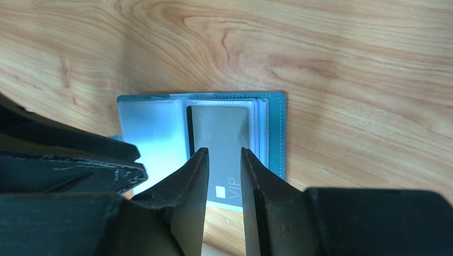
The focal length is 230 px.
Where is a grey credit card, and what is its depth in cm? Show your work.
Position in the image: (220, 122)
Edges: (218, 106), (218, 206)
Size in pixels = 206 - 106 = 100 px
Physical size: about 8.8 cm
Distance from the camera = focal length * physical size / size in pixels = 230 * 8.8 / 100 = 20.2 cm
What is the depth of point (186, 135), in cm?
20.0
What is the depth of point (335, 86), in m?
0.15
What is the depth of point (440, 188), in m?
0.14
